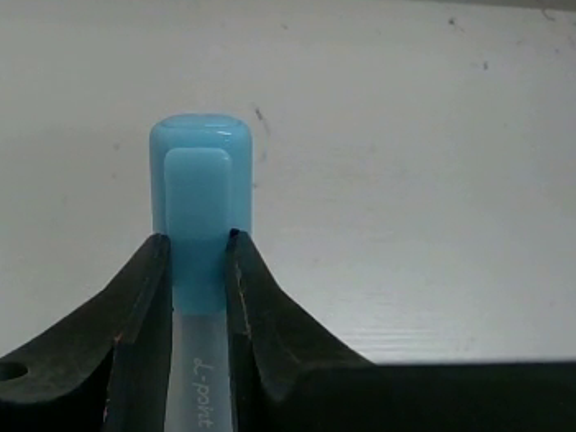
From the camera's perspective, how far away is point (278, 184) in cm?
40.9

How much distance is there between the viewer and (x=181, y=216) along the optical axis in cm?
14.2

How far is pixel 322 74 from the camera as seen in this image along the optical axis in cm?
45.5

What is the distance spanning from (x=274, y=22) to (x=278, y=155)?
0.12 m

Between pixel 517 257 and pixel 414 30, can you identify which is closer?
pixel 517 257

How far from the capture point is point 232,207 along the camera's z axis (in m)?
0.14

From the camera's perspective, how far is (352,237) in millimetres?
401

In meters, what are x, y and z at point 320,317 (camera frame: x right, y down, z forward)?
(0.018, 0.057, 0.375)

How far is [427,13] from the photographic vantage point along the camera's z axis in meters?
0.50

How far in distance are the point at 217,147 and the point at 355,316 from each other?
0.840 ft

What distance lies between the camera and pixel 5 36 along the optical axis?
428mm

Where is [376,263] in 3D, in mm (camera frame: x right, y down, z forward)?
(52, 28, 396)

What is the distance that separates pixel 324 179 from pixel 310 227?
0.116ft

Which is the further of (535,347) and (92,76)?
(92,76)

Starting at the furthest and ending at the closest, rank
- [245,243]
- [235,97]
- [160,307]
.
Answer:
[235,97] → [245,243] → [160,307]

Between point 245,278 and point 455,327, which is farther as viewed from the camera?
point 455,327

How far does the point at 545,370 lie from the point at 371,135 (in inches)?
16.11

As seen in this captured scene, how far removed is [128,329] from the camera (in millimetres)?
89

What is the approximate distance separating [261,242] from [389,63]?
0.17 m

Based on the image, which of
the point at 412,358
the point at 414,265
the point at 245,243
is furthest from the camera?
the point at 414,265

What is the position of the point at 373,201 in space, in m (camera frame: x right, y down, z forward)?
(0.053, -0.010, 0.415)

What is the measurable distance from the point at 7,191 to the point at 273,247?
0.536 ft

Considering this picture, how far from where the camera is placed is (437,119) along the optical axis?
0.45m
